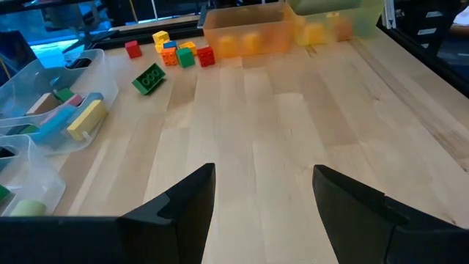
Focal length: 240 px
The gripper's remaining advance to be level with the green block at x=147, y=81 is 369 mm.
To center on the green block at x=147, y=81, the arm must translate left.
